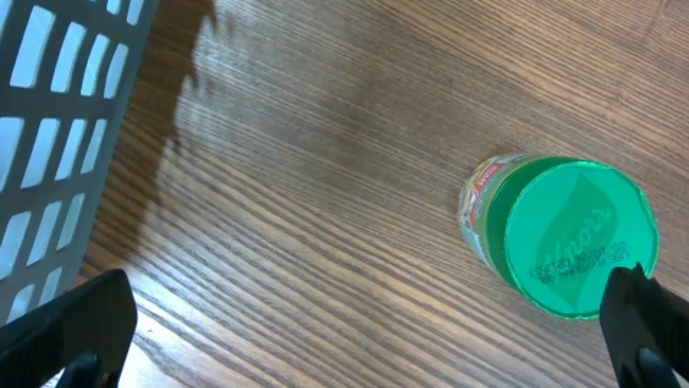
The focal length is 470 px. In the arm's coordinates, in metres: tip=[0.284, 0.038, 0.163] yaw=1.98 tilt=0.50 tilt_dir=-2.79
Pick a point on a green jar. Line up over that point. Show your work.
Green jar: at (557, 217)
Spot straight below the gripper: (357, 202)
Offset right in the image ~ 0.081 m
Offset up in the image ~ 0.004 m
Image right, in the arm's axes = (cos(yaw), sin(yaw)) = (cos(1.98), sin(1.98)) = (-0.398, 0.917)
Image up, in the arm's axes = (-sin(yaw), cos(yaw)) = (-0.917, -0.398)
Move = offset right * image right + offset up * image up = 0.081 * (-0.398, 0.917) + 0.004 * (-0.917, -0.398) = (-0.036, 0.073) m
Target = tip + move = (0.284, 0.038) + (-0.036, 0.073) = (0.248, 0.111) m
Distance to move = sqrt((-0.036)**2 + 0.073**2) = 0.081 m
Lined up to begin with (within 0.02 m)? 0.081 >= 0.02, so no
